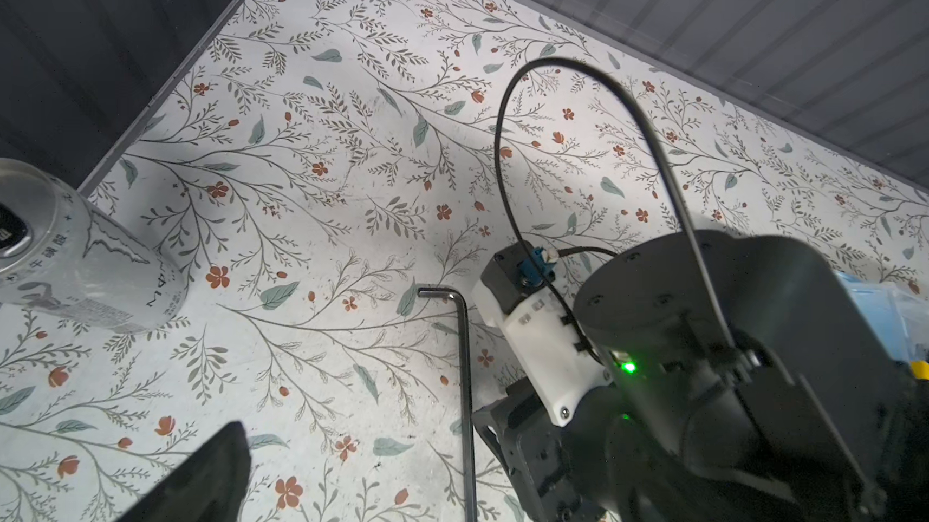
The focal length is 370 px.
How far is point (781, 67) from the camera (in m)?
0.511
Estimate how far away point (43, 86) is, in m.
0.287
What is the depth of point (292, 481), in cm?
26.6
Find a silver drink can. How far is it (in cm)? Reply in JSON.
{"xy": [10, 238], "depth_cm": 15.6}
